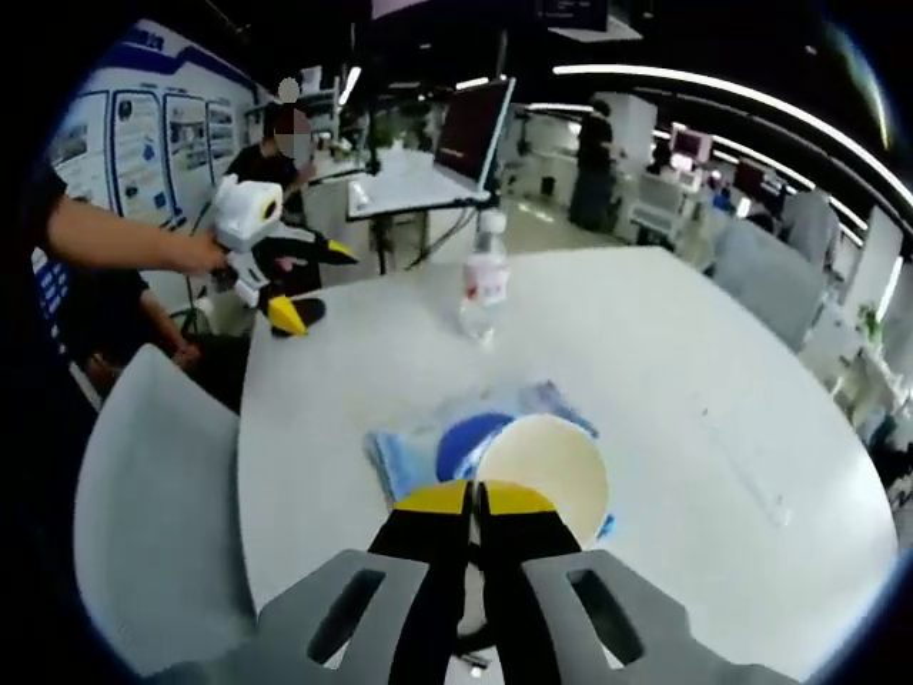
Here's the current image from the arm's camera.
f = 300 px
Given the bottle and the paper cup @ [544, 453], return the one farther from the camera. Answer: The bottle.
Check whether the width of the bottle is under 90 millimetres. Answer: Yes.
